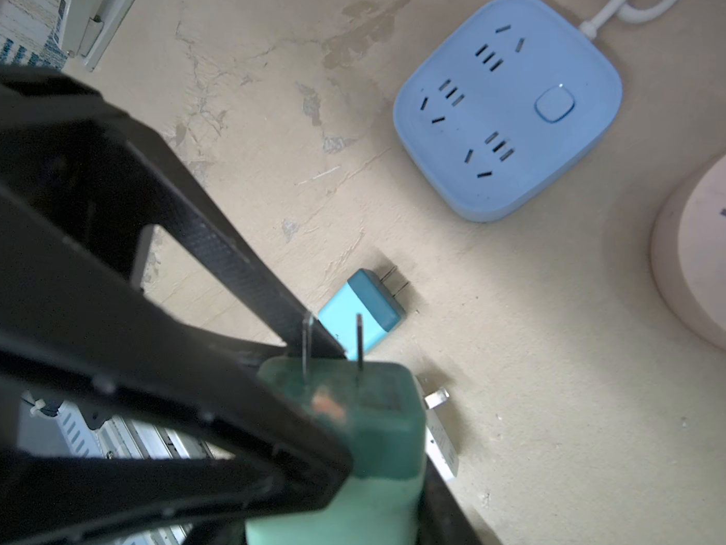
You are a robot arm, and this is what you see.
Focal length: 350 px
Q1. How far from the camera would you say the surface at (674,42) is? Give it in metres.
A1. 0.209 metres.

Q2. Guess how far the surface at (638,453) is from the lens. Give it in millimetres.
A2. 199 millimetres.

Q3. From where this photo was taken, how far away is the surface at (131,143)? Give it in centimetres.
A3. 8.1 centimetres.

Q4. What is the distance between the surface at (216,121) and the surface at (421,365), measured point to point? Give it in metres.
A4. 0.262 metres.

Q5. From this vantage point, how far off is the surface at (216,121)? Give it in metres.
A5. 0.308 metres.

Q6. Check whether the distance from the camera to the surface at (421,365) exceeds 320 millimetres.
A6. No.

